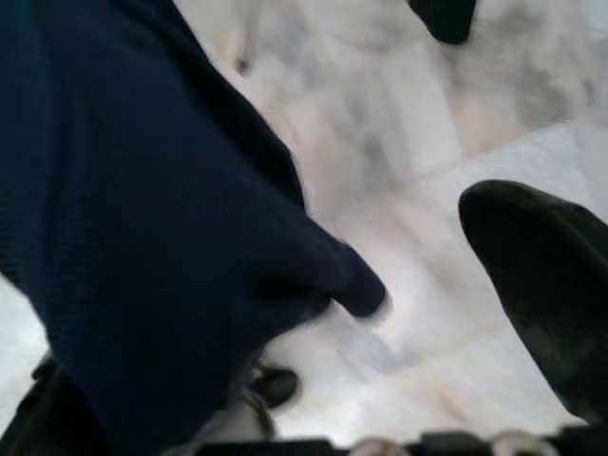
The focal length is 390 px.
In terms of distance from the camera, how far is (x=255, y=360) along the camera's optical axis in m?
0.095

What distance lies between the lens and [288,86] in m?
0.844

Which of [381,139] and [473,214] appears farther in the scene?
[381,139]

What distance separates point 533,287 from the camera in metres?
0.073

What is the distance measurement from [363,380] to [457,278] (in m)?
0.247

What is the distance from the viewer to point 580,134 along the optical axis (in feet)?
2.495

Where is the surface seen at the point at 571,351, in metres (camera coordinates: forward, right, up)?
(0.065, 0.045, -0.021)

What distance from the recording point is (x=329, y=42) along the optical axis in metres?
0.872

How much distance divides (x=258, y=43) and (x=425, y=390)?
2.642 feet

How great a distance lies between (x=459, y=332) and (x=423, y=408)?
0.141 m

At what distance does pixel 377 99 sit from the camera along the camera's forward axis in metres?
0.818

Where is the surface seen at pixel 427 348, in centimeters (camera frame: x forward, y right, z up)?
(66.0, 20.9, -21.4)

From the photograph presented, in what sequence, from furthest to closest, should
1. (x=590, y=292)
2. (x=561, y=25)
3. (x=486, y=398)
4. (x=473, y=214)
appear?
(x=561, y=25)
(x=486, y=398)
(x=473, y=214)
(x=590, y=292)

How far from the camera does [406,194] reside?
74.5cm

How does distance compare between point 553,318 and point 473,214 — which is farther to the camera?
point 473,214

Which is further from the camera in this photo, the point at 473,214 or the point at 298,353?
the point at 298,353

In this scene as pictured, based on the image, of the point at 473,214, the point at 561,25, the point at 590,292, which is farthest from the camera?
the point at 561,25

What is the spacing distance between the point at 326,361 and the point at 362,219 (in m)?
0.267

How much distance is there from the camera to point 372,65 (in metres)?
0.844

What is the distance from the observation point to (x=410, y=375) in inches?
25.50

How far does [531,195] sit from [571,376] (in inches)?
1.35

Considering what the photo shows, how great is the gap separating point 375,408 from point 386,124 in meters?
0.543

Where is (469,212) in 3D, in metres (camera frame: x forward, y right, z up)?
(0.095, 0.040, 0.003)
